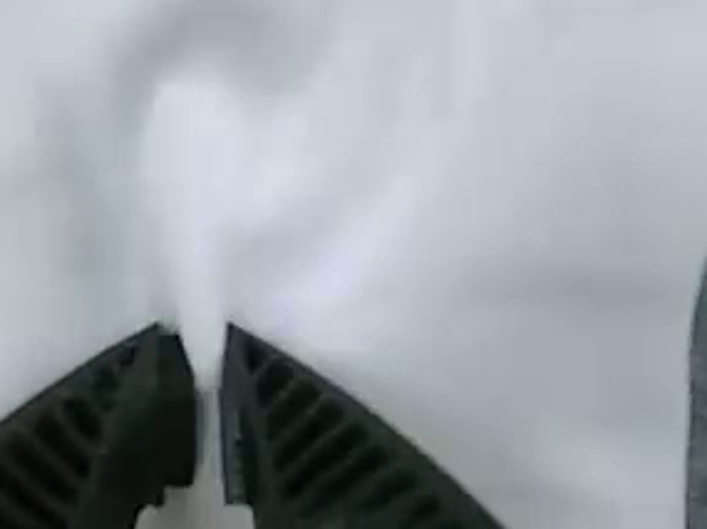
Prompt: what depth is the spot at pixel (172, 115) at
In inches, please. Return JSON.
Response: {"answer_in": 5.0}

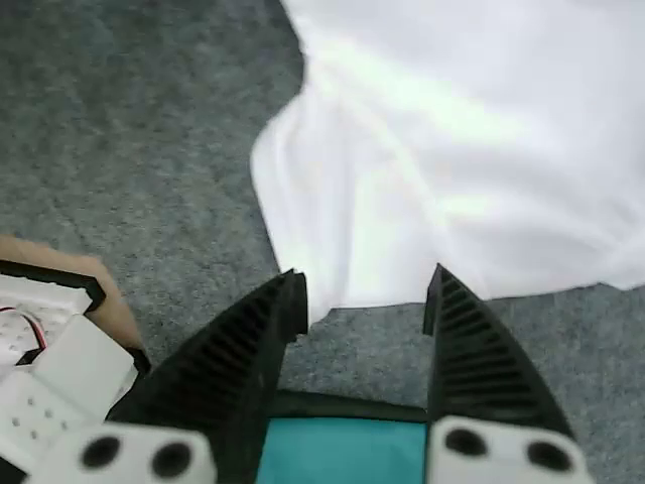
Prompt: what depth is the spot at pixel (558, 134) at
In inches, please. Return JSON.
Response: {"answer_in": 8.4}

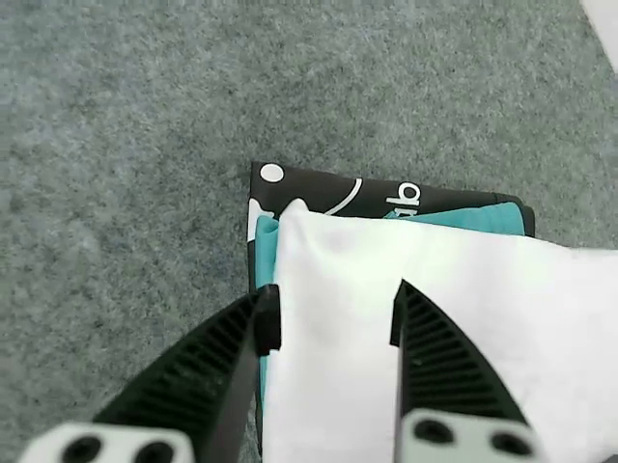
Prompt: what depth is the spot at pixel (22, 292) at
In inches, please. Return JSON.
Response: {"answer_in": 7.5}

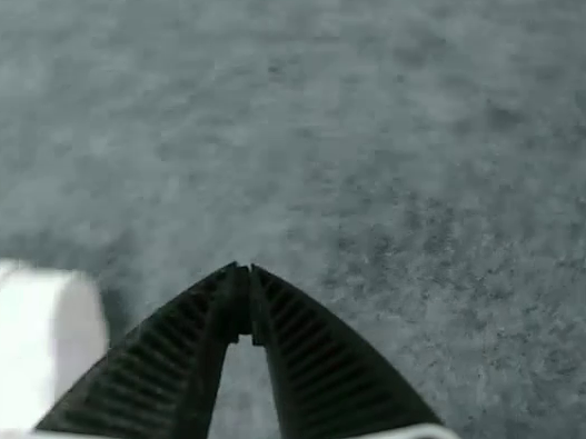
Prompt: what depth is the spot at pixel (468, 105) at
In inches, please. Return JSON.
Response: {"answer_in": 6.2}

